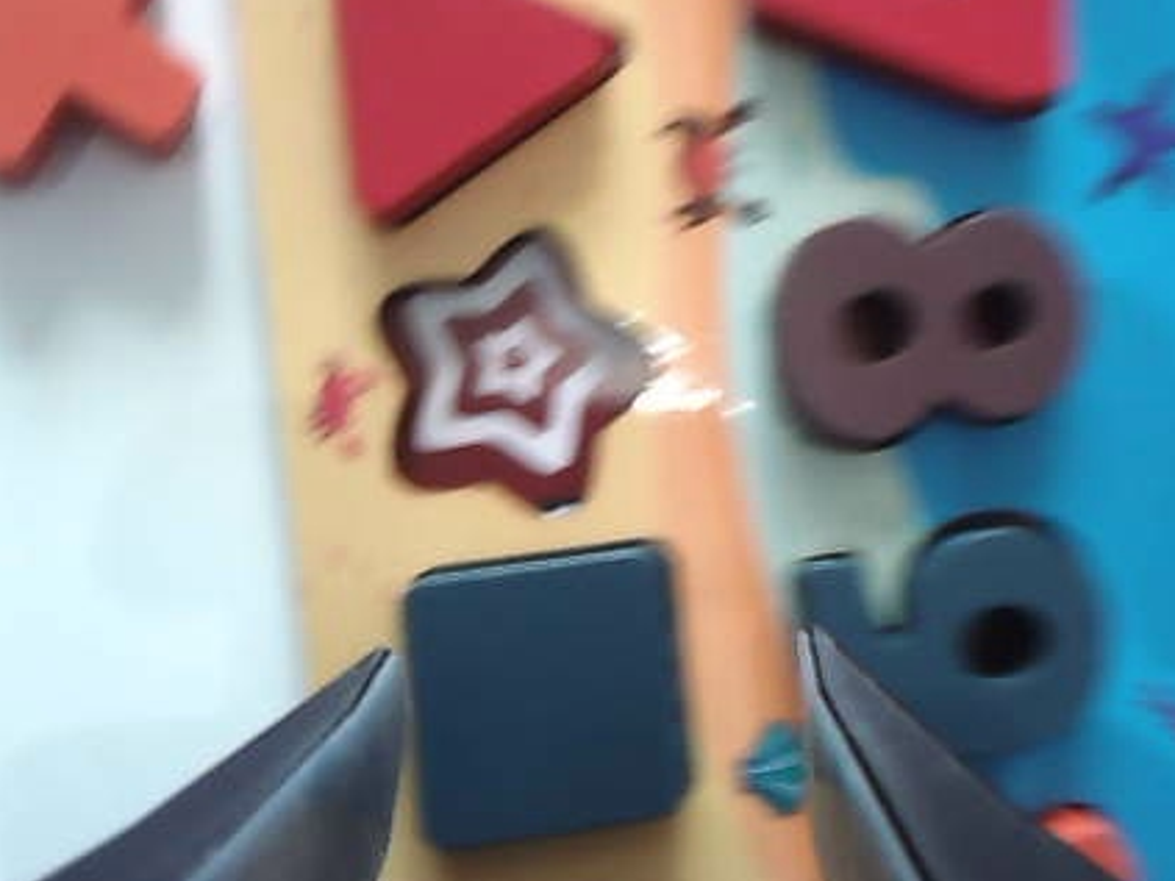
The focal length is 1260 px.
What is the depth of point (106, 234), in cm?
16.0
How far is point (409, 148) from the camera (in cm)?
14.6
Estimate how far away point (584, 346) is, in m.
0.161
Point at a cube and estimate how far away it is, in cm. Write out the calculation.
Location: (548, 690)
Edges: (528, 557), (566, 835)
Size in the image = √((566 - 528)² + (835 - 557)²) = 281 px
Physical size ≈ 3.2 cm
Distance = focal length · physical size / size in the image = 1260 · 3.2 / 281 = 14.3 cm
